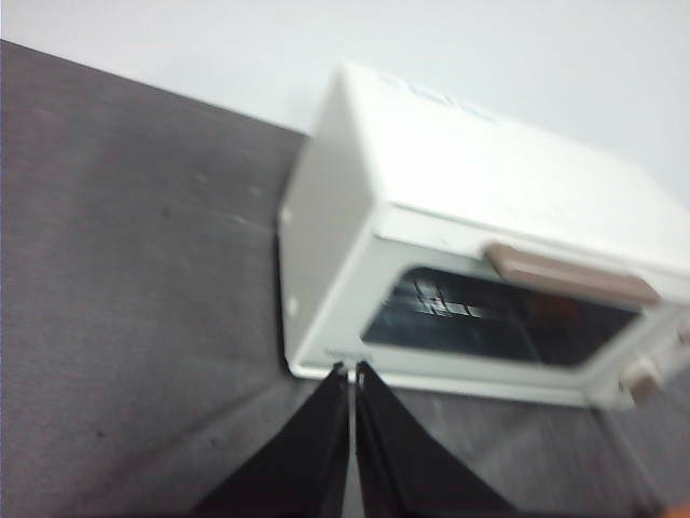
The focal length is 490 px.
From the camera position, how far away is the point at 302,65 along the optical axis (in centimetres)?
68.3

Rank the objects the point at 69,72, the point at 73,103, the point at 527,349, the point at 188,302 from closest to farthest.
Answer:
the point at 188,302 < the point at 527,349 < the point at 73,103 < the point at 69,72

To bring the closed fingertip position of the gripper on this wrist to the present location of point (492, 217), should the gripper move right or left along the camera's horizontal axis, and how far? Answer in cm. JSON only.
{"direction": "right", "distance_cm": 8.5}

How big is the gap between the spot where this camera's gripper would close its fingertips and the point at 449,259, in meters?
0.193

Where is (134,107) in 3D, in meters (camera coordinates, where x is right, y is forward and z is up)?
(-0.275, 0.619, 0.192)

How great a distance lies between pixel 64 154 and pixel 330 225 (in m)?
0.334

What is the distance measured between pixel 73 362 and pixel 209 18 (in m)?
0.476

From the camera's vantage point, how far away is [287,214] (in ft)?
1.559

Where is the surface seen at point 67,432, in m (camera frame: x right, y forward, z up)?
(-0.181, 0.312, -0.110)

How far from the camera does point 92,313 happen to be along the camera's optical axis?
1.251 feet

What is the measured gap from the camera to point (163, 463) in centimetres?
32.1

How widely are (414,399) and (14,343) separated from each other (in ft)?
1.030

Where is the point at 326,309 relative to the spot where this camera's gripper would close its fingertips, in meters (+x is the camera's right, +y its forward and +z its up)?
(-0.018, 0.198, -0.007)

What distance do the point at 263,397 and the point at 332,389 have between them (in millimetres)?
302

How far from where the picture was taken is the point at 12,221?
417mm

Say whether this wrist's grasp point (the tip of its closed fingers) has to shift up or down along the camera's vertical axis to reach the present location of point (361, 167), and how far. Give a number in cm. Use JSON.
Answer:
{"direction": "up", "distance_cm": 8.5}

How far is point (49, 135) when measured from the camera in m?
0.517

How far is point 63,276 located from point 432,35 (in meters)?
0.544

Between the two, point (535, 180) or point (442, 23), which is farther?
point (442, 23)

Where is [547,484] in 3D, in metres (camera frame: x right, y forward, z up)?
(0.169, 0.428, -0.195)

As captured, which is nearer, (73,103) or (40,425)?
(40,425)

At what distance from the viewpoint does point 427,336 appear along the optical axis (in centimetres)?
48.1

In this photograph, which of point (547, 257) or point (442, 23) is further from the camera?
point (442, 23)

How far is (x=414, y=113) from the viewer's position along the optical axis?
0.385 m

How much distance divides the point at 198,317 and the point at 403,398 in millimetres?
192

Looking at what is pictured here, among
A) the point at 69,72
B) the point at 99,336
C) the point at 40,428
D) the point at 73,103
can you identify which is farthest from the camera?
the point at 69,72

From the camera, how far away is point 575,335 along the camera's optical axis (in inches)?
18.60
